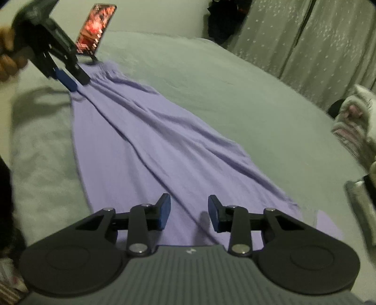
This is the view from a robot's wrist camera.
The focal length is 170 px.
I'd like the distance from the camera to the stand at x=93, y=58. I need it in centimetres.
It's 35.4 cm away.
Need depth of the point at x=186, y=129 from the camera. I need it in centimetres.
I'd estimate 26.3 cm.
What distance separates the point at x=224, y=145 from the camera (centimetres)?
Somewhere near 26.0 cm.
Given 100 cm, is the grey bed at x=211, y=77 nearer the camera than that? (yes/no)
yes
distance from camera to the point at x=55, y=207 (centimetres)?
Looks like 12.1 cm.
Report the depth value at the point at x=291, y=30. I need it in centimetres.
The depth is 158.8 cm.
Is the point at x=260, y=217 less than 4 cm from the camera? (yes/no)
no
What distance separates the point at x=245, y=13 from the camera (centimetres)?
185.9 cm from the camera.
